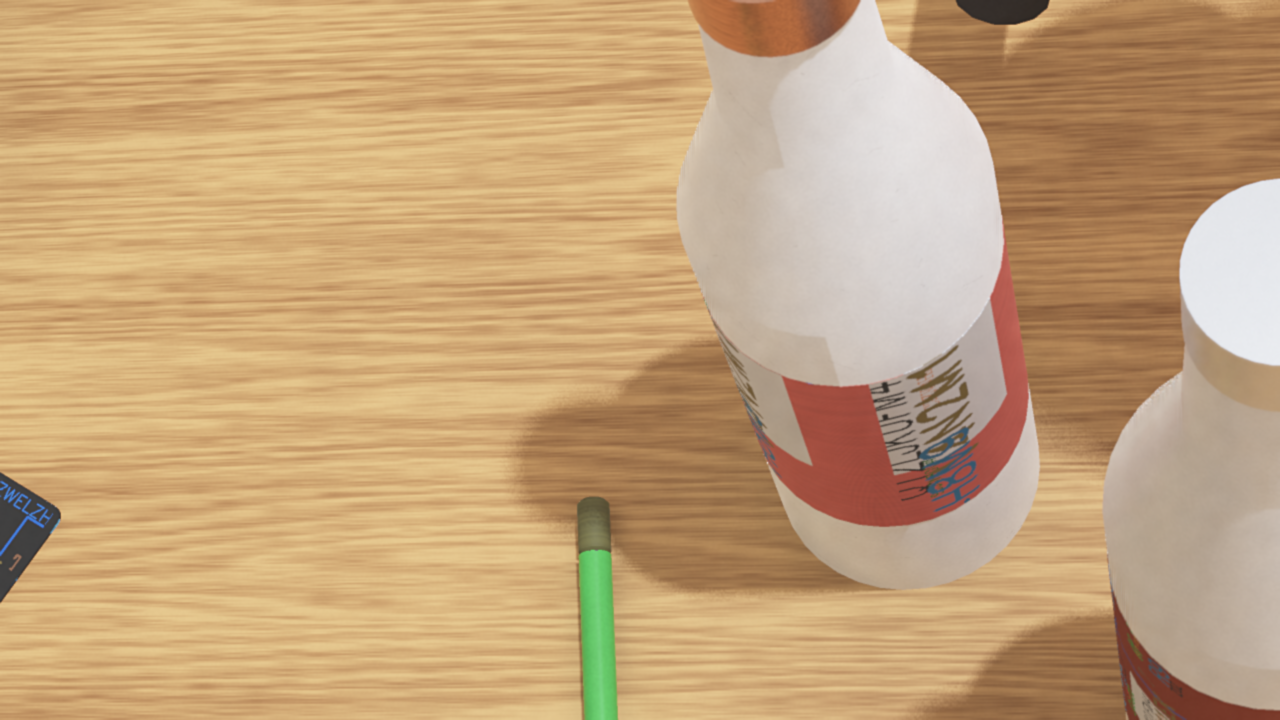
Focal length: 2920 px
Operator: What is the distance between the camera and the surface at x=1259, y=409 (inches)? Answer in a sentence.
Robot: The surface at x=1259, y=409 has a depth from the camera of 17.1 in.
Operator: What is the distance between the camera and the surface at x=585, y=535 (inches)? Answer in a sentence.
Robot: The surface at x=585, y=535 has a depth from the camera of 26.4 in.
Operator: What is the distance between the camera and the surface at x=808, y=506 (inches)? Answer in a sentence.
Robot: The surface at x=808, y=506 has a depth from the camera of 24.8 in.
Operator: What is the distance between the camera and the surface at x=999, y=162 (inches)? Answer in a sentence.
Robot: The surface at x=999, y=162 has a depth from the camera of 27.5 in.
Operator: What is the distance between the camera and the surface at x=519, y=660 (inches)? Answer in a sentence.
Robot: The surface at x=519, y=660 has a depth from the camera of 26.3 in.
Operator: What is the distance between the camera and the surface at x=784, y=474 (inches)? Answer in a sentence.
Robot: The surface at x=784, y=474 has a depth from the camera of 24.4 in.
